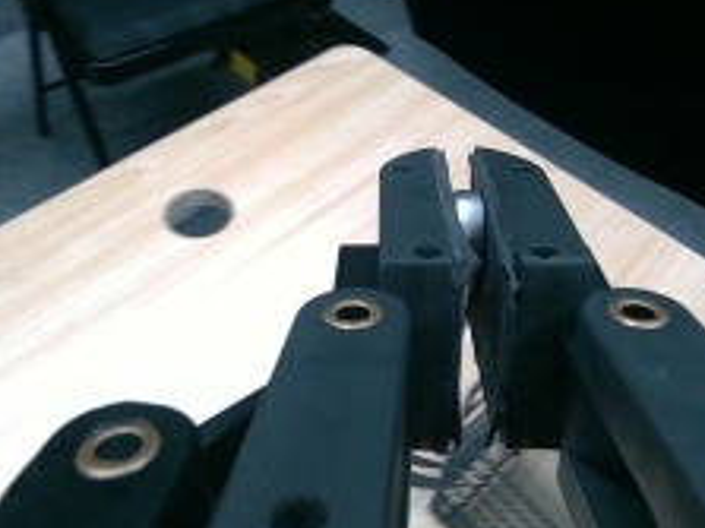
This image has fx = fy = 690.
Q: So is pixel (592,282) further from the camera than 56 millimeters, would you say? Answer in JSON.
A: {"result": true}
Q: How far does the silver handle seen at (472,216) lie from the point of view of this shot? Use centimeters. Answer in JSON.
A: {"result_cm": 10.2}
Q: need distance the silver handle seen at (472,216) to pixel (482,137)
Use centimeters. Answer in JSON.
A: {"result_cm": 51.1}
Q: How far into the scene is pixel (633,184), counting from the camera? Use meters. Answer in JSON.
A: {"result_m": 1.381}
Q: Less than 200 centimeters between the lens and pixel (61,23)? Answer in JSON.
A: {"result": true}
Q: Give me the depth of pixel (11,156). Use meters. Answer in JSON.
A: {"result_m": 1.494}
